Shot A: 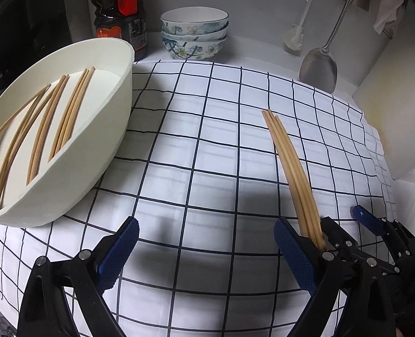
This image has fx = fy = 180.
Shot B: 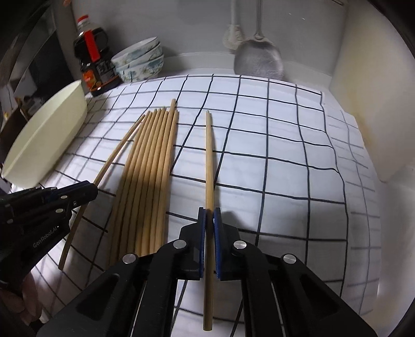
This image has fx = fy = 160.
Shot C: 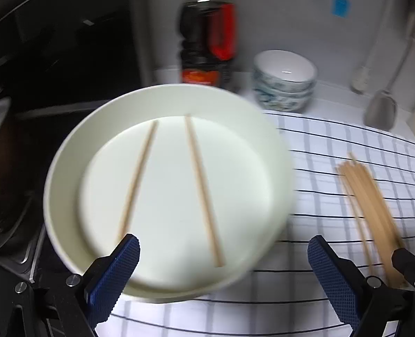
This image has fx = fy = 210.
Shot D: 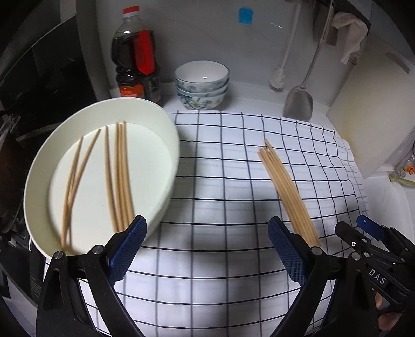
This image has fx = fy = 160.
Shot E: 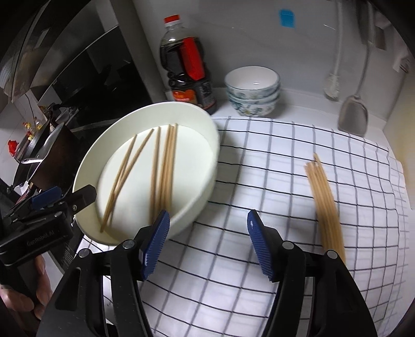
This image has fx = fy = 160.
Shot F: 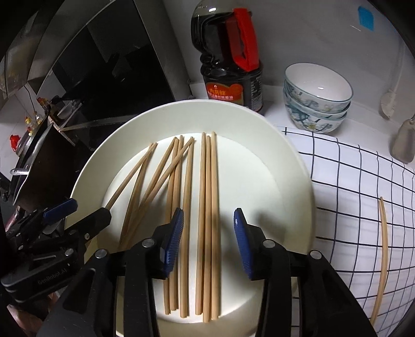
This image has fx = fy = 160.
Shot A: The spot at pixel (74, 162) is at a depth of 3.8 in.
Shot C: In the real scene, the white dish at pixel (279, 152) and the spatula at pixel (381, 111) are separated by 12.8 in, point to point.
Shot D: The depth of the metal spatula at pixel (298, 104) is 12.8 in.
